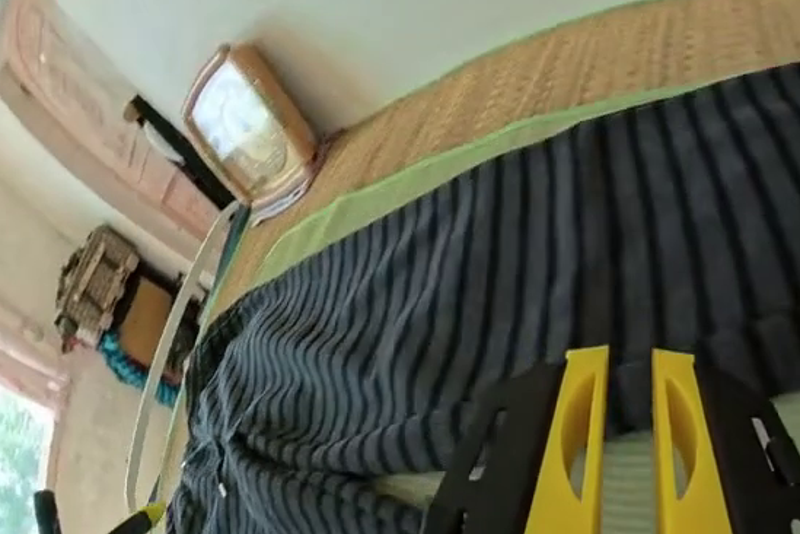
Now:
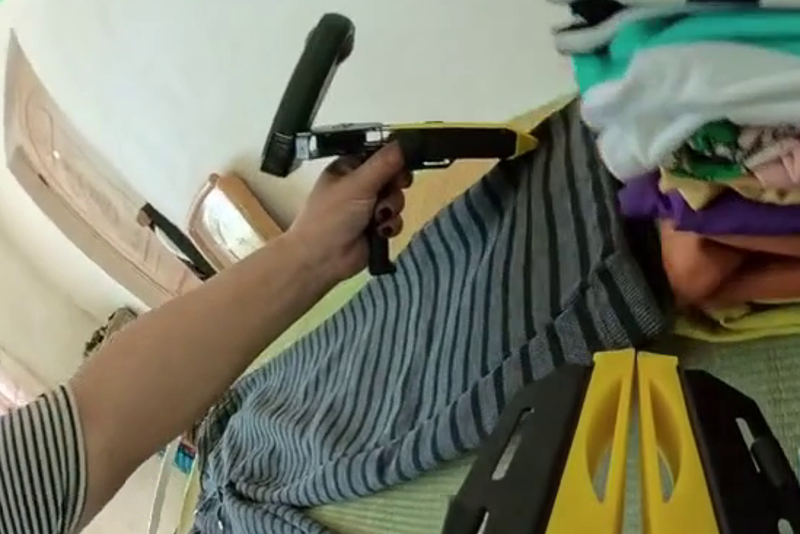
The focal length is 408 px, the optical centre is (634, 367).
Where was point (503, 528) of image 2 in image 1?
on the gripper
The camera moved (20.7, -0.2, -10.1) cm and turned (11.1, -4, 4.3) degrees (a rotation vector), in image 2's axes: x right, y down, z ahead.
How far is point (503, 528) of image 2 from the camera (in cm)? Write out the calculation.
Same point in image 1: it moves with the camera, so can't triangulate
Depth ≈ 6.9 cm
